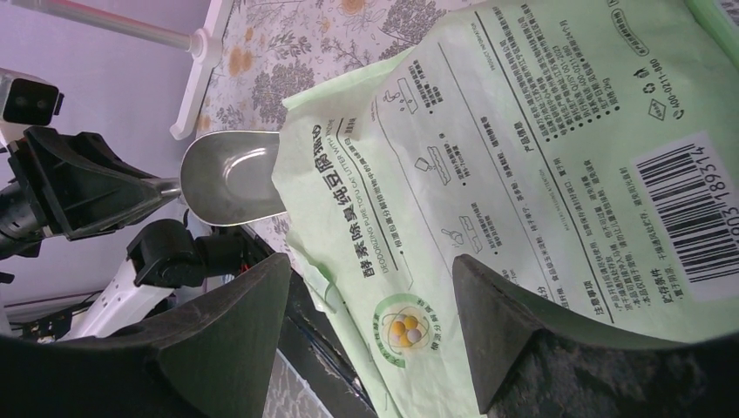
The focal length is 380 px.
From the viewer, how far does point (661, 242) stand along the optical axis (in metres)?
0.179

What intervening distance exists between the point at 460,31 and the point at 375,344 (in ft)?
0.666

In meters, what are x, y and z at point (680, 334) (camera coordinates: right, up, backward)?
(0.143, -0.057, -0.174)

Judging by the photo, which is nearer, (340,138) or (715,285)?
(715,285)

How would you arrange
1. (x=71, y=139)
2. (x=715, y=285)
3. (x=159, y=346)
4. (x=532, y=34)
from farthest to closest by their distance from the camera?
(x=71, y=139) > (x=532, y=34) > (x=715, y=285) > (x=159, y=346)

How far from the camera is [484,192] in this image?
21.9 centimetres

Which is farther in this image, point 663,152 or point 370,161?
point 370,161

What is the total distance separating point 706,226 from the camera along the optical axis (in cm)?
17.0

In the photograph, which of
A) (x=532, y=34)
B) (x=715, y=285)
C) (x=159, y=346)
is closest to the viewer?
(x=159, y=346)

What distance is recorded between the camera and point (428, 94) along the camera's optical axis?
0.722ft

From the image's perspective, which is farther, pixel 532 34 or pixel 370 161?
pixel 370 161

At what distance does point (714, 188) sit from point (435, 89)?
0.142 metres

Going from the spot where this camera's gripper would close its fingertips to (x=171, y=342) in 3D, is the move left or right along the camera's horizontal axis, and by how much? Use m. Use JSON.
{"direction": "left", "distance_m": 0.034}

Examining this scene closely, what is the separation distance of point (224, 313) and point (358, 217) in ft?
0.569

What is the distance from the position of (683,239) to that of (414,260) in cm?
13.8

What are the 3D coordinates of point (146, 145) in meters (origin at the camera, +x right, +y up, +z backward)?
(-0.430, 0.128, -0.711)

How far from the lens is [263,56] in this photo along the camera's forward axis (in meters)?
0.534

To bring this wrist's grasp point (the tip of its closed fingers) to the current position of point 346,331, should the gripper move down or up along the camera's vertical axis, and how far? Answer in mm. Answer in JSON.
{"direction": "down", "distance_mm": 66}

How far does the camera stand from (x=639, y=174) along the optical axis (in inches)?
7.26

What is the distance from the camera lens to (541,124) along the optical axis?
203 millimetres

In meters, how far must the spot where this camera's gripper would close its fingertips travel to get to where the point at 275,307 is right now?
0.041

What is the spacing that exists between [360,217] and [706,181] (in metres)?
0.182

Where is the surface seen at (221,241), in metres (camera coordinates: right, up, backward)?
(-0.223, -0.042, -0.555)

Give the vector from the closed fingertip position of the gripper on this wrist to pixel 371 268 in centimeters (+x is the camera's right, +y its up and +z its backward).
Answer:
(0.0, -1.9, -10.3)

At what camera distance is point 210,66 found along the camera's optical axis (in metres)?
0.640

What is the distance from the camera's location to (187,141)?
74.4 centimetres

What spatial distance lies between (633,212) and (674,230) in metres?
0.018
